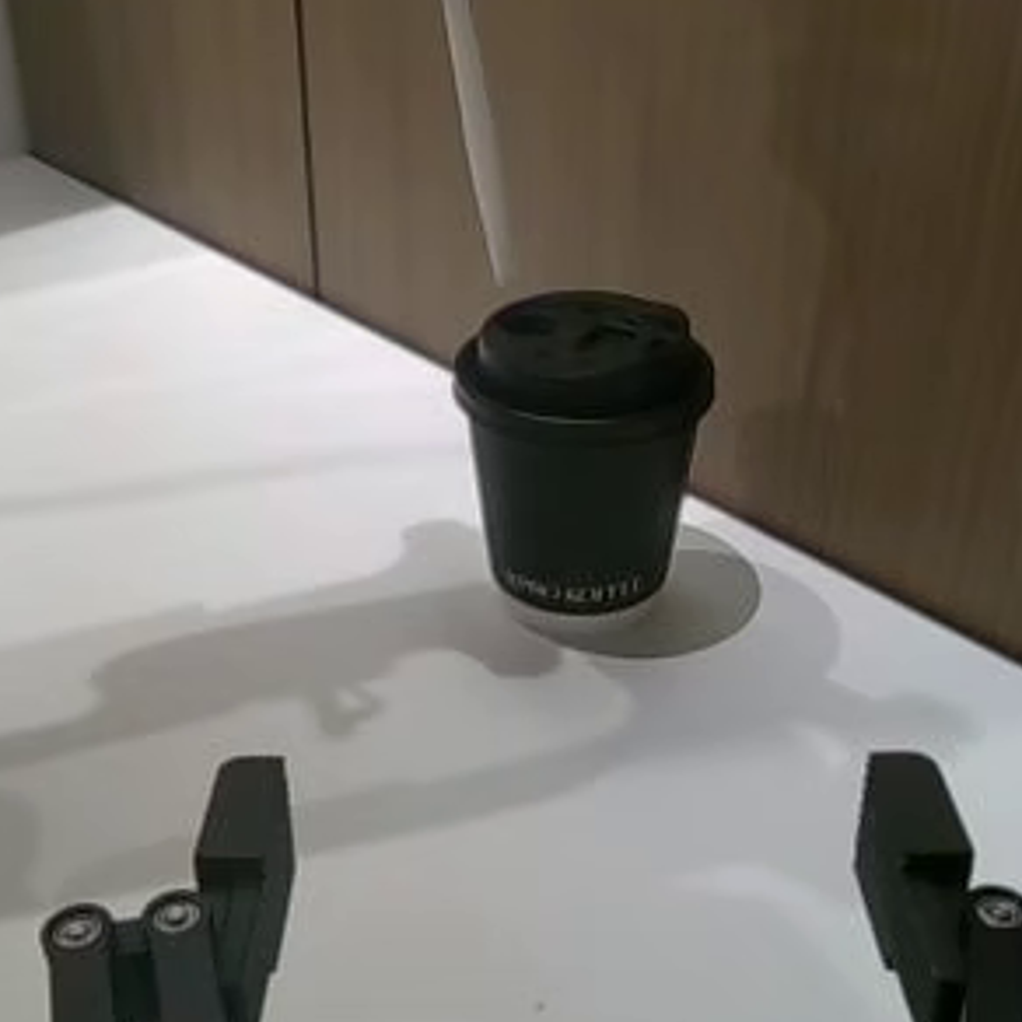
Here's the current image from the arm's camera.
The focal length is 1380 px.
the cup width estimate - 0.073 m
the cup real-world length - 0.114 m
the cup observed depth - 0.448 m
